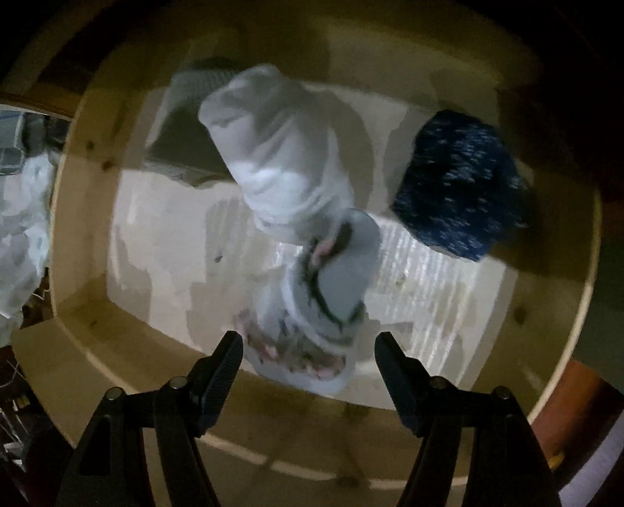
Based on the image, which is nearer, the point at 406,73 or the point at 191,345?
the point at 406,73

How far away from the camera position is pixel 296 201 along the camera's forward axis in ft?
0.327

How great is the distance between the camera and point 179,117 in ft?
0.359

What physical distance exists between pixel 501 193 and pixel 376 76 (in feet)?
0.361

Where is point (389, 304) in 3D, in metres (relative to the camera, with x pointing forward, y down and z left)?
(0.142, 0.022, -0.050)

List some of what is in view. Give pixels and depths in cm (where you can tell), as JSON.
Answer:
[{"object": "open drawer", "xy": [78, 218]}, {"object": "white roll", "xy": [281, 156], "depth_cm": 8.8}, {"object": "rolled underwear", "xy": [312, 296]}]

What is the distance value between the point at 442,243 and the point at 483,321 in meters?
0.074

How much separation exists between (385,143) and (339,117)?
3.3 centimetres

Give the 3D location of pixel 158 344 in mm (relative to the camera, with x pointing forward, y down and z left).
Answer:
(158, 60, 118)

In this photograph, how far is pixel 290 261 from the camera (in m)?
0.147

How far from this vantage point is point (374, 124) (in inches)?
4.96

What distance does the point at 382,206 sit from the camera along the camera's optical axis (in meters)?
0.134

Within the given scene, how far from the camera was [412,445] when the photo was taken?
0.115m

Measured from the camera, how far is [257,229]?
14.8 centimetres

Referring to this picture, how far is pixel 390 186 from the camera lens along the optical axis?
13.1cm

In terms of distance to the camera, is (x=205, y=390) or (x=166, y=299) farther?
(x=166, y=299)

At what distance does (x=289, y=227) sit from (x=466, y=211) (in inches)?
3.38

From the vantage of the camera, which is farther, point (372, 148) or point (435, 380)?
point (372, 148)
